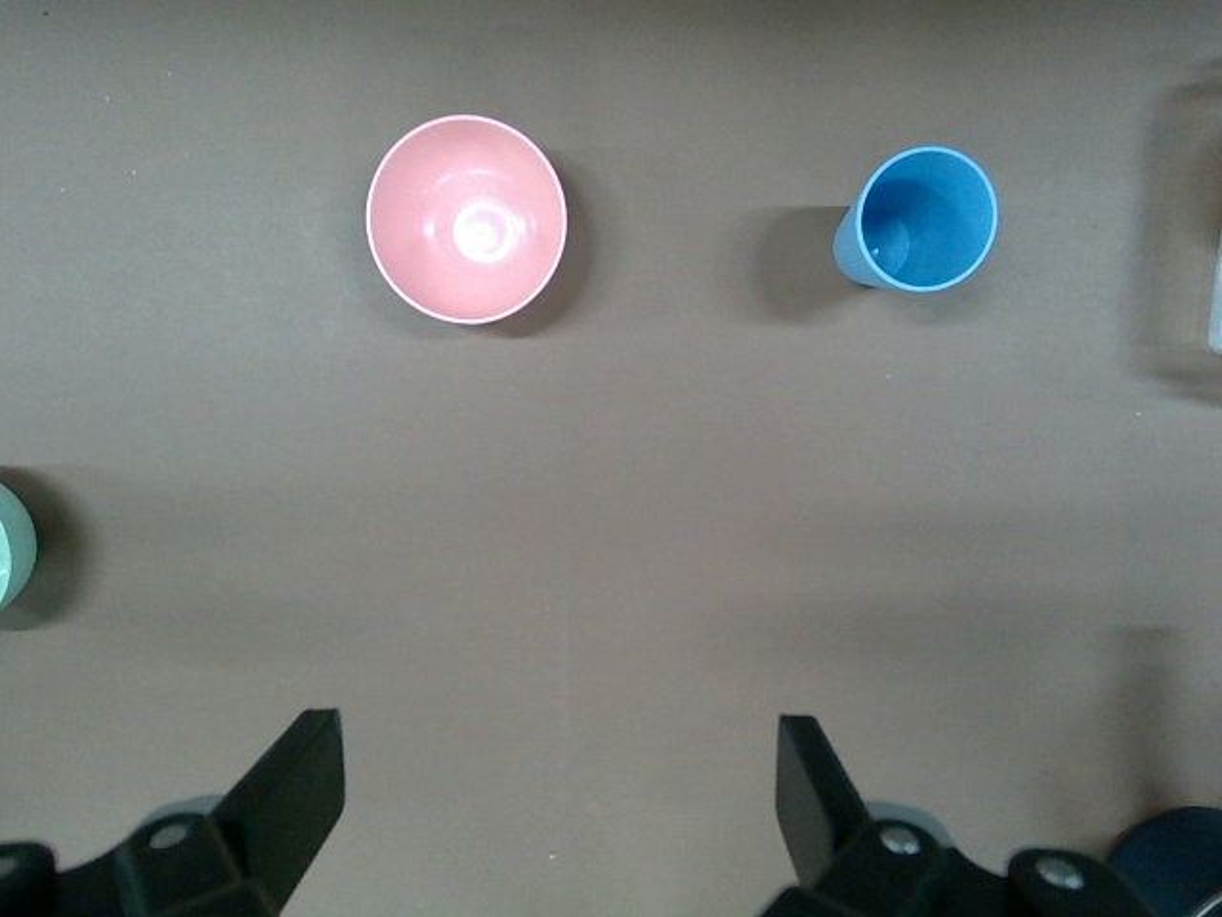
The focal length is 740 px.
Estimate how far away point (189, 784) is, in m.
0.62
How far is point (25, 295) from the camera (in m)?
0.57
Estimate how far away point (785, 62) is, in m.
0.52
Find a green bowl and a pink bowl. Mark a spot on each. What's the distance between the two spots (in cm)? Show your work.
Green bowl: pixel (20, 543), depth ≈ 54.6 cm
Pink bowl: pixel (464, 214), depth ≈ 53.6 cm
Gap in the image plane ≈ 41.3 cm
Depth gap = 54.6 - 53.6 = 1.0 cm
Distance = √(gap in the image plane² + depth gap²) = √(41.3² + 1.0²) = 41.3 cm
